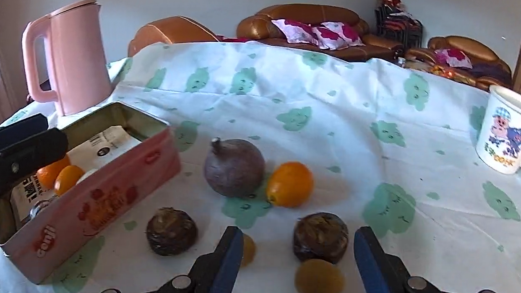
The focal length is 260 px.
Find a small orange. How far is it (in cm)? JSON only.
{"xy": [290, 184], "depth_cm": 19.5}
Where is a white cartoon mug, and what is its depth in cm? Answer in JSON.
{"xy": [514, 122], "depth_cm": 22.7}
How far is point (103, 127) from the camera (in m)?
0.266
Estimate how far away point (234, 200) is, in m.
0.213
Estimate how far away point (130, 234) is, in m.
0.168
